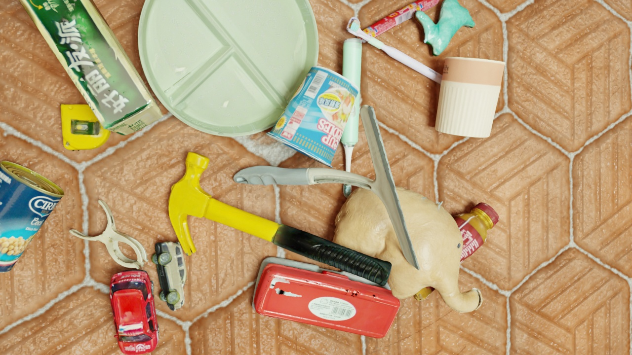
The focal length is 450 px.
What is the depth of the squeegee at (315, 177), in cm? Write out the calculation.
Opposite edges: (232, 176), (419, 265)
Physical size: about 25.8 cm
Size in pixels = sqrt((419 - 232)^2 + (265 - 176)^2) = 207 px
Depth = focal length * physical size / size in pixels = 450 * 25.8 / 207 = 56.1 cm
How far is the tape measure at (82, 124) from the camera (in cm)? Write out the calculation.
Opposite edges: (62, 132), (110, 132)
Physical size: about 6.1 cm
Size in pixels = 110 - 62 = 48 px
Depth = focal length * physical size / size in pixels = 450 * 6.1 / 48 = 57.2 cm
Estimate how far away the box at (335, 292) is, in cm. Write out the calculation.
Opposite edges: (256, 282), (397, 311)
Physical size: about 20.6 cm
Size in pixels = sqrt((397 - 256)^2 + (311 - 282)^2) = 144 px
Depth = focal length * physical size / size in pixels = 450 * 20.6 / 144 = 64.4 cm
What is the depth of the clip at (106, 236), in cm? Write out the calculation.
Opposite edges: (69, 231), (147, 260)
Physical size: about 10.7 cm
Size in pixels = sqrt((147 - 69)^2 + (260 - 231)^2) = 83 px
Depth = focal length * physical size / size in pixels = 450 * 10.7 / 83 = 58.0 cm
